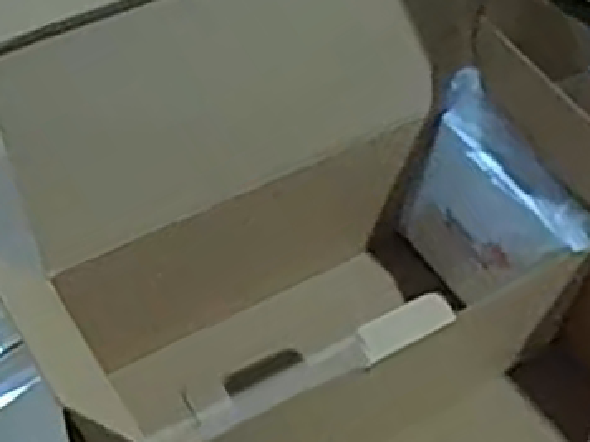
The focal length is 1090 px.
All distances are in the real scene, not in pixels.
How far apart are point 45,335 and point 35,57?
0.10 m

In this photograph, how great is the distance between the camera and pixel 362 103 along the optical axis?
0.46 m

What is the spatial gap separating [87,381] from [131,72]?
0.388 ft

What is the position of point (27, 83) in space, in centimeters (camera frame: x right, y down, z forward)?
(-9.5, -4.9, 38.0)

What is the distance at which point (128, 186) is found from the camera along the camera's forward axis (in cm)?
42.1

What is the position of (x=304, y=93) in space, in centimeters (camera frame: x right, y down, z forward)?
(0.4, -5.2, 44.8)

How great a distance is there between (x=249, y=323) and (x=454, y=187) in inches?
4.55

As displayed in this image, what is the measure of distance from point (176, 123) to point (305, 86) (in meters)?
0.06

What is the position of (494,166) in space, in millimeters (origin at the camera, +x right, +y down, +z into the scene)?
(84, -23, 469)

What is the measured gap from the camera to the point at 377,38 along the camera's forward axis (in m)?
0.45

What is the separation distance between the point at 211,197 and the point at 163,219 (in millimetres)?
22

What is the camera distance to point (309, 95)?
17.69 inches

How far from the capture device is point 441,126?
19.32 inches

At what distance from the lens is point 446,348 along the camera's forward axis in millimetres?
498

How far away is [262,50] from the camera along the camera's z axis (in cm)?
43.4

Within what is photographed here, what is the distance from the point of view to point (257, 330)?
1.723 ft

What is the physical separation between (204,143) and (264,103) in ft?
0.10

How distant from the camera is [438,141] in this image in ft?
1.64
